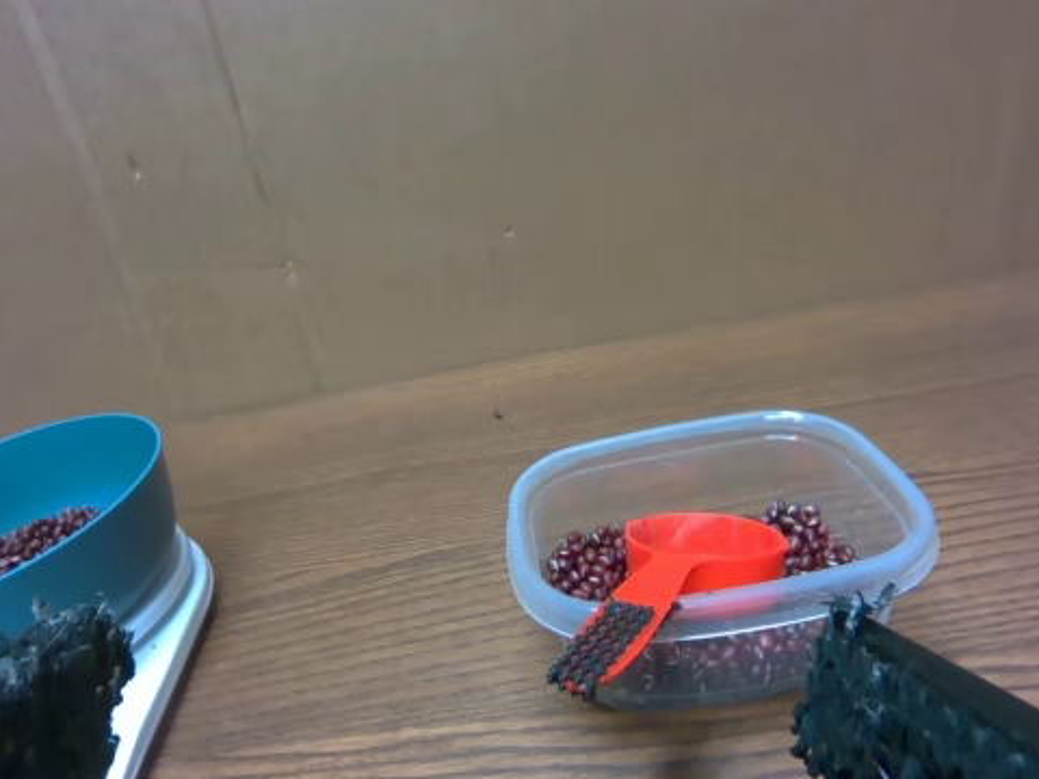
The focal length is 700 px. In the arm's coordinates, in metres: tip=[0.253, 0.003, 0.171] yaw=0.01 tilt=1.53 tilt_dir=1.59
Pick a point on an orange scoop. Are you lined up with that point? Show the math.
Orange scoop: pixel (702, 561)
Going straight down, the gripper lands: below the image
Error right in the image: about 0.061 m
Error up in the image: about 0.135 m
Image right, in the arm's axes = (cos(yaw), sin(yaw)) = (cos(0.01), sin(0.01)) = (1.000, 0.010)
Image up, in the arm's axes = (-sin(yaw), cos(yaw)) = (-0.010, 1.000)
Move = error right * image right + error up * image up = 0.061 * (1.000, 0.010) + 0.135 * (-0.010, 1.000) = (0.060, 0.136) m
Goal = tip + move = (0.253, 0.003) + (0.060, 0.136) = (0.313, 0.139) m
Distance to move = sqrt(0.060^2 + 0.136^2) = 0.149 m
Lined up (within 0.02 m)? 0.149 >= 0.02, so no
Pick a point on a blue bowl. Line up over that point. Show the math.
Blue bowl: pixel (85, 461)
Going straight down, the gripper lands: below the image
Error right in the image: about -0.265 m
Error up in the image: about 0.286 m
Image right, in the arm's axes = (cos(yaw), sin(yaw)) = (cos(0.01), sin(0.01)) = (1.000, 0.010)
Image up, in the arm's axes = (-sin(yaw), cos(yaw)) = (-0.010, 1.000)
Move = error right * image right + error up * image up = -0.265 * (1.000, 0.010) + 0.286 * (-0.010, 1.000) = (-0.268, 0.283) m
Goal = tip + move = (0.253, 0.003) + (-0.268, 0.283) = (-0.015, 0.286) m
Distance to move = sqrt((-0.268)^2 + 0.283^2) = 0.390 m
Lined up before moving (within 0.02 m)? 0.390 >= 0.02, so no
